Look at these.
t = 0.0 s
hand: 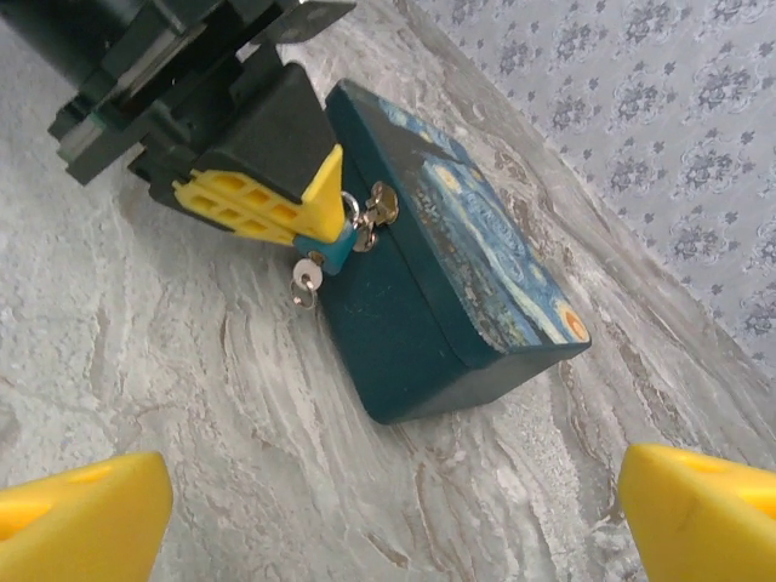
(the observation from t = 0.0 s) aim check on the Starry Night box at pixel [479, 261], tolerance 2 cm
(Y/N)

N.

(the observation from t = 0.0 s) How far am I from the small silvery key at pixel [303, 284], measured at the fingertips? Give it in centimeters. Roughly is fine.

Around 12 cm.

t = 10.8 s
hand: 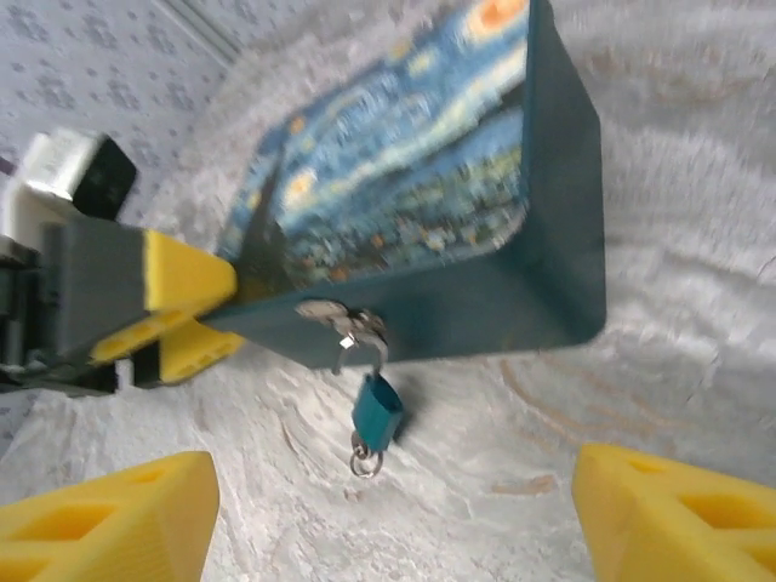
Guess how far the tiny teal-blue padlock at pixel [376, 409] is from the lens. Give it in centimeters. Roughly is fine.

Around 19 cm.

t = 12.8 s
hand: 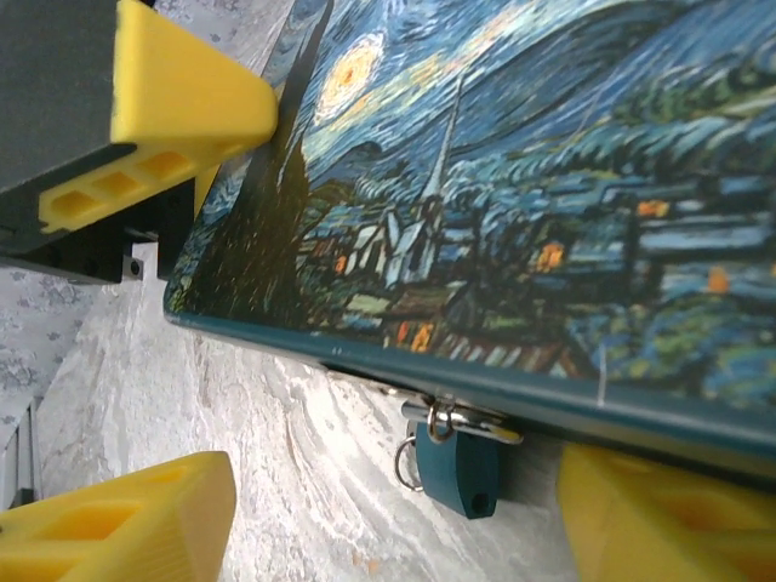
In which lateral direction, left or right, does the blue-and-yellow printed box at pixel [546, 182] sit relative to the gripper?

Right.

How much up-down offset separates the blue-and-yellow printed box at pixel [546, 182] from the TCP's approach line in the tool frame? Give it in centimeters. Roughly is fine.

Up by 6 cm.

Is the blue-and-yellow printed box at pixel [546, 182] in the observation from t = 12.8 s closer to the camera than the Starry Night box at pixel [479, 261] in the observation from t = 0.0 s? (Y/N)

Y.

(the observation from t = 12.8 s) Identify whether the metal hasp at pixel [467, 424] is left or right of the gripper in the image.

Right.

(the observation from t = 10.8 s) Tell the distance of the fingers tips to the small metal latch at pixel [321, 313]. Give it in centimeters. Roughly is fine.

Around 9 cm.

